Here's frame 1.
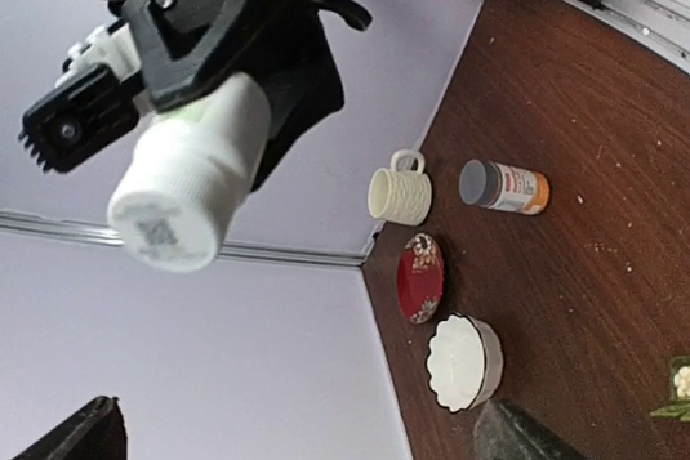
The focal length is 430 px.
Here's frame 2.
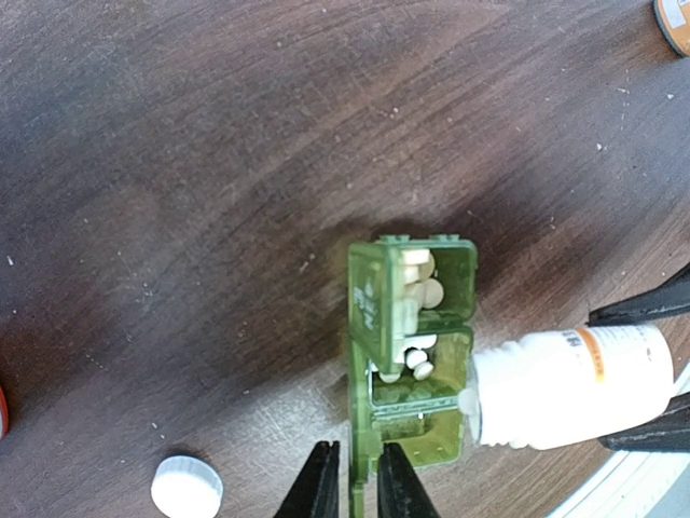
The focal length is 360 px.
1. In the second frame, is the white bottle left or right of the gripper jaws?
right
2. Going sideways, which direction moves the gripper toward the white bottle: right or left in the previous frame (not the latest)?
left
